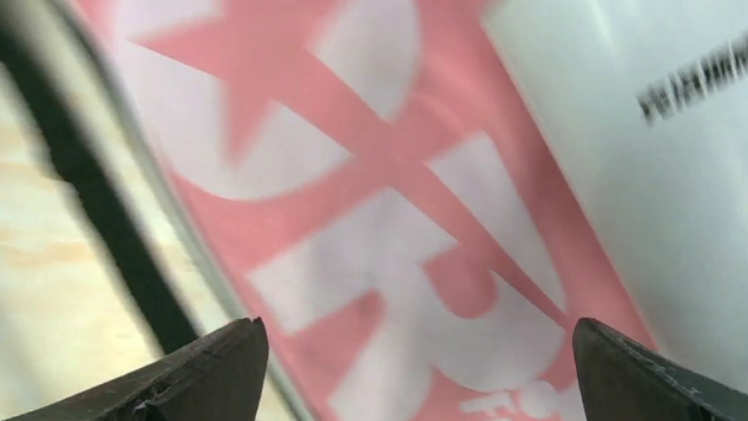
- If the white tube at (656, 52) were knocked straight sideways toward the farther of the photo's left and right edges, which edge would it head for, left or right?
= left
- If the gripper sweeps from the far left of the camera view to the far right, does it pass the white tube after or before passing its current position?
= after
